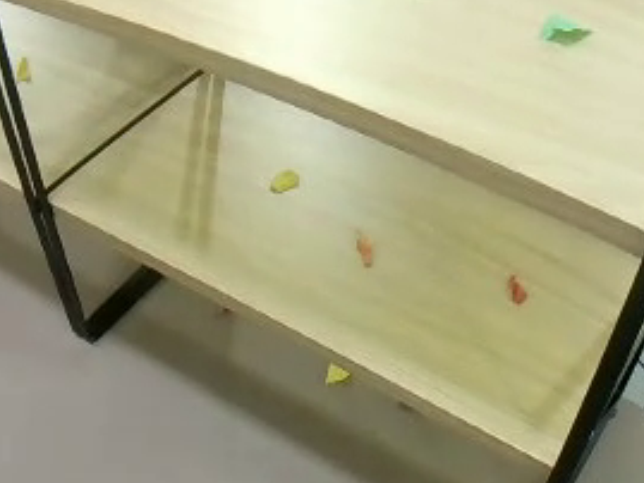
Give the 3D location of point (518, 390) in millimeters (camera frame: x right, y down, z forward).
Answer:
(113, 85, 484)

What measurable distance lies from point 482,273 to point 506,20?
0.591 feet

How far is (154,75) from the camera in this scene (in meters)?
0.711

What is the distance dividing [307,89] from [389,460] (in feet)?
1.131

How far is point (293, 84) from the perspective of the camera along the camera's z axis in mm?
392

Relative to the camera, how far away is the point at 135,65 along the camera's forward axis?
0.722 meters

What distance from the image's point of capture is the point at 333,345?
20.00 inches

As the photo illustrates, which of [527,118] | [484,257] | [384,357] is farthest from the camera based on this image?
[484,257]

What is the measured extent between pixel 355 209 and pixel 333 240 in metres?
0.034

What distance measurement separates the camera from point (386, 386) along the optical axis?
49.2cm

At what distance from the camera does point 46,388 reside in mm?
679

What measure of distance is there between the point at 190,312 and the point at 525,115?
1.415ft

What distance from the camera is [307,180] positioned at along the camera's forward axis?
2.012ft

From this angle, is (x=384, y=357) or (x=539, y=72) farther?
(x=384, y=357)

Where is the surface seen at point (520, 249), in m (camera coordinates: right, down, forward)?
(0.131, 0.004, 0.564)

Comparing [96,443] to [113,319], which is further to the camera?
[113,319]

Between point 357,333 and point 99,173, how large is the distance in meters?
0.238

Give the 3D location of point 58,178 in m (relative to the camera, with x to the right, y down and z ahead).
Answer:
(-0.193, -0.050, 0.618)

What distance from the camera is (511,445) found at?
1.503 ft

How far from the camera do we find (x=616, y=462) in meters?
0.632

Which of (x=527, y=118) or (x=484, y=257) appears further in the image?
(x=484, y=257)

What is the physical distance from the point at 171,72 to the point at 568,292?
1.229 ft

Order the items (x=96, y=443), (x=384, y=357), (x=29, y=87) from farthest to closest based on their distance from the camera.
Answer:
(x=29, y=87) > (x=96, y=443) > (x=384, y=357)
